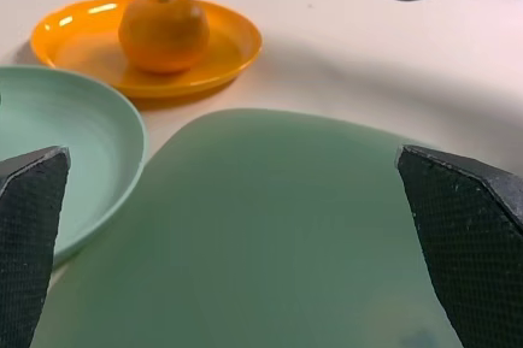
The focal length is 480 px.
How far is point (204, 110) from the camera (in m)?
0.348
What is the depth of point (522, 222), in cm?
6.6
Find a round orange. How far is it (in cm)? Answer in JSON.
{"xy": [163, 31], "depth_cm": 35.7}
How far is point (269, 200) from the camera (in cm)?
26.3
